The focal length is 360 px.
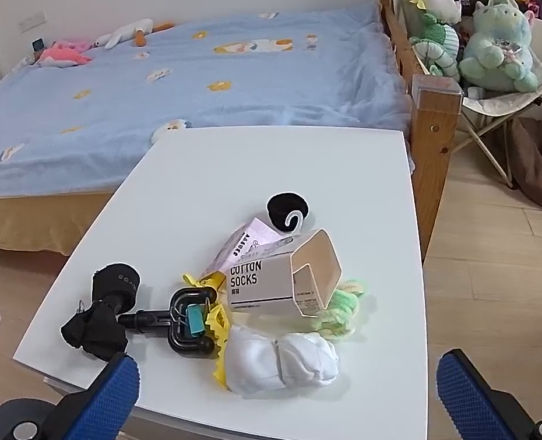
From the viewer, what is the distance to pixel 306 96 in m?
0.717

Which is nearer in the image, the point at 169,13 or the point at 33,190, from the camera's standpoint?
the point at 33,190

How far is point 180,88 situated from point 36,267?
0.778 m

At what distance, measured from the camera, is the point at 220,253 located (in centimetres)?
30.6

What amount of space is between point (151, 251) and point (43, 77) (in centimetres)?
152.3

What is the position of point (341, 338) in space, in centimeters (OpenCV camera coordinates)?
(5.0, 8.4, 24.0)

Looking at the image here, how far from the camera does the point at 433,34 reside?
961mm

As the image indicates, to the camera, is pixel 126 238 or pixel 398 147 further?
pixel 398 147

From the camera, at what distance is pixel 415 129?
1.509ft

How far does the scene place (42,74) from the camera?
1348mm

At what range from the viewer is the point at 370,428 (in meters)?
0.190

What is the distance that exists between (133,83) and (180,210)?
83.0 centimetres

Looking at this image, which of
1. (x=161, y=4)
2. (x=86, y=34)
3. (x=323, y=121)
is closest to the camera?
(x=323, y=121)

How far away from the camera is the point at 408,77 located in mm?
604

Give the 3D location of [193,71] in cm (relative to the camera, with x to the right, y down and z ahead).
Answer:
(-23.0, -44.4, 99.0)

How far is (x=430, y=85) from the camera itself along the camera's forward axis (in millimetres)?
414

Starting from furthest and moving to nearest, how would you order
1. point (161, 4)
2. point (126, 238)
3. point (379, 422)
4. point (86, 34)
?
1. point (86, 34)
2. point (161, 4)
3. point (126, 238)
4. point (379, 422)

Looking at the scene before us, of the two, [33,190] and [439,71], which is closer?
[33,190]

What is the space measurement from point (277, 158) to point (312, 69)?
1.873ft

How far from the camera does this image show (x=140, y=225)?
1.189 ft

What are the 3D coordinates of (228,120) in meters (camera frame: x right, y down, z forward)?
(-0.076, -0.176, 0.618)

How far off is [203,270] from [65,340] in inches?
5.27

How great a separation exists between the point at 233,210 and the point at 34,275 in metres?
1.030
